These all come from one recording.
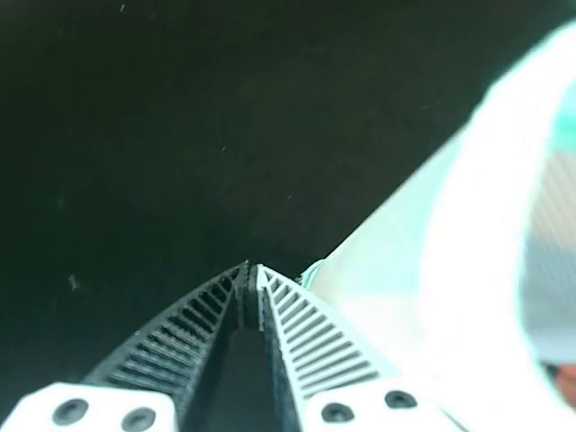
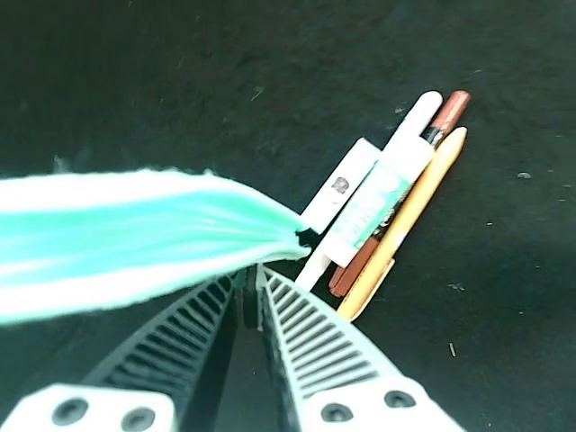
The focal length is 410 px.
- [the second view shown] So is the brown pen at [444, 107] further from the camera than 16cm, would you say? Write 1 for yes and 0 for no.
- 1
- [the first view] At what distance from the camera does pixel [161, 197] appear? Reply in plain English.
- The estimated depth of pixel [161, 197] from the camera is 25cm.
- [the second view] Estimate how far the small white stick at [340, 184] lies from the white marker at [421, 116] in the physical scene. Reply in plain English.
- distance from the white marker at [421, 116] to the small white stick at [340, 184] is roughly 6cm
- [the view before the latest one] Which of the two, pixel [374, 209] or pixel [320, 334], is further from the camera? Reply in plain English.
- Of pixel [374, 209] and pixel [320, 334], the more distant from the viewpoint is pixel [374, 209].
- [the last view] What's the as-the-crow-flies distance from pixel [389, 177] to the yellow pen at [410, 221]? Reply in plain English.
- The distance from pixel [389, 177] to the yellow pen at [410, 221] is 3cm.
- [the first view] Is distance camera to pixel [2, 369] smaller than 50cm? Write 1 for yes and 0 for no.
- 1
